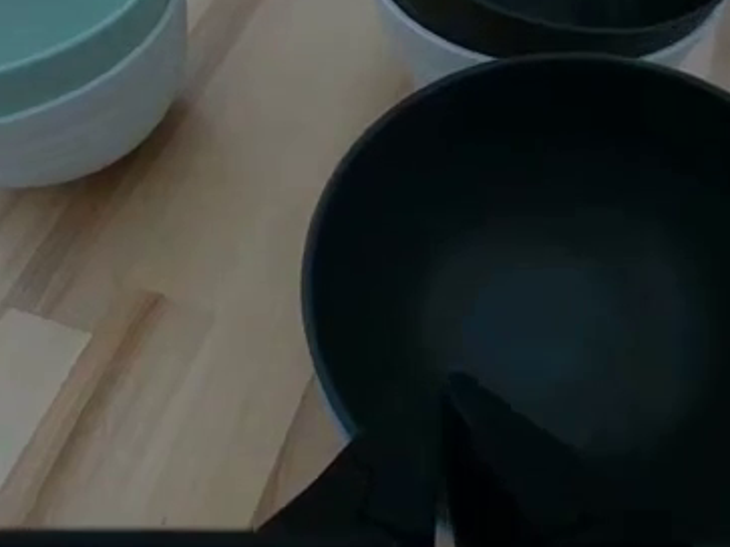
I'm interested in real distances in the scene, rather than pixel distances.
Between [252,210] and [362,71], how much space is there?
0.103 metres

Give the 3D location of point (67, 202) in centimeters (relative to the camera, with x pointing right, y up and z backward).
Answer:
(-13.9, 3.3, -31.0)

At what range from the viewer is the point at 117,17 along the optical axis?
0.779ft

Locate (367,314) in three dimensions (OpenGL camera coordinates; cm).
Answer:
(0.1, -1.3, -21.0)

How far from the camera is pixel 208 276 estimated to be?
28.6 cm

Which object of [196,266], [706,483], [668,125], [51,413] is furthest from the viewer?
[196,266]

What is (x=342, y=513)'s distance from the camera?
0.201 feet

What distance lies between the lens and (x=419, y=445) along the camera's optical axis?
77mm

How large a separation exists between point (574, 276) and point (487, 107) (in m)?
0.066

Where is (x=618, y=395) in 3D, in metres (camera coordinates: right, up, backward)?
(0.083, -0.040, -0.208)

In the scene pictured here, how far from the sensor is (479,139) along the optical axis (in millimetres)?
219

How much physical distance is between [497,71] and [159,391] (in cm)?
17.4

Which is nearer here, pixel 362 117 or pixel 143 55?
pixel 143 55

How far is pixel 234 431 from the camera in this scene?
249 millimetres

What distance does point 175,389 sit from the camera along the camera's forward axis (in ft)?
0.850

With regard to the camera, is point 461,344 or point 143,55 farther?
point 143,55

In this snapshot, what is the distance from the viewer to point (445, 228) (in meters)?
0.226

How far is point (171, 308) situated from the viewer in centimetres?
27.8

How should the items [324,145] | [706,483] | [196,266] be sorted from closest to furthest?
[706,483], [196,266], [324,145]

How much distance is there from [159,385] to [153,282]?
0.159 feet

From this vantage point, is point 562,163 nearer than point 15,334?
Yes

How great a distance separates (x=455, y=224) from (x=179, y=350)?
12.4cm

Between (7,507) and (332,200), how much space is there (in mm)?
168
